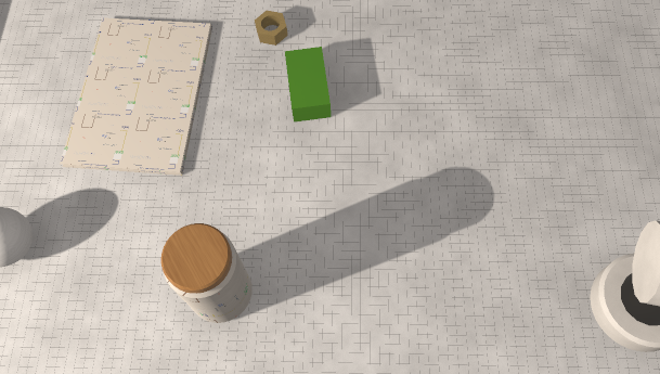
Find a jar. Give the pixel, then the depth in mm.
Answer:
[206,272], 604 mm

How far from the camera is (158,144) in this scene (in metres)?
0.801

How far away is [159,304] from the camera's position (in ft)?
2.402

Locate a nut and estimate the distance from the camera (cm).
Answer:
[269, 21], 87.0 cm

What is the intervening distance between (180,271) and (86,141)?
0.957ft

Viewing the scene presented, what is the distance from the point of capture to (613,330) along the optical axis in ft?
2.234

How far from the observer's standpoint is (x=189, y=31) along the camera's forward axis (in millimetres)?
867

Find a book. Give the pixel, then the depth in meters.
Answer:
(139, 97), 0.829 meters

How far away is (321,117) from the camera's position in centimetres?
81.7

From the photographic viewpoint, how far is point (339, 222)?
0.764 meters

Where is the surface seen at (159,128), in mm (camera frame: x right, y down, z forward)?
(-211, -73, 810)

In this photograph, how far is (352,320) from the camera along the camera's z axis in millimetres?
719

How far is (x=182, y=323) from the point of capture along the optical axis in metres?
0.723

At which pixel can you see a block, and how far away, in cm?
(308, 84), 80.1 cm

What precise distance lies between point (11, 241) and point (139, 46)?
302 mm

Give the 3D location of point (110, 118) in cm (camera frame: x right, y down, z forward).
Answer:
(-27.6, -8.6, 81.8)

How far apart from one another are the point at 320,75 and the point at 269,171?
0.135 metres
